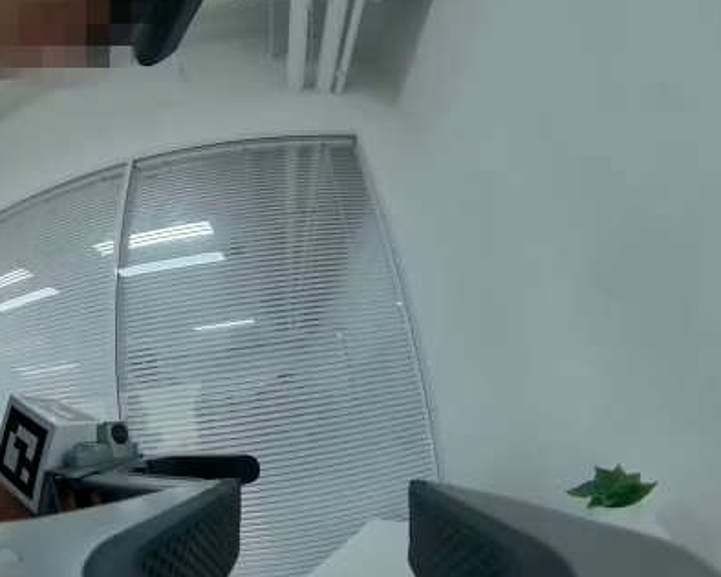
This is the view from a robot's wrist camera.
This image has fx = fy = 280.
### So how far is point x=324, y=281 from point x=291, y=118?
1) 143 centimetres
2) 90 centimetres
2)

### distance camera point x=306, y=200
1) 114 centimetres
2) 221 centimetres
1)

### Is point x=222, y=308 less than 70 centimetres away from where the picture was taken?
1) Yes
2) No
2)

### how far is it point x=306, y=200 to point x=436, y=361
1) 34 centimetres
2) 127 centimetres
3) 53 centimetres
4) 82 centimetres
4)

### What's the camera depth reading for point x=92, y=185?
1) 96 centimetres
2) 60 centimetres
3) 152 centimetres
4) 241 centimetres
1)

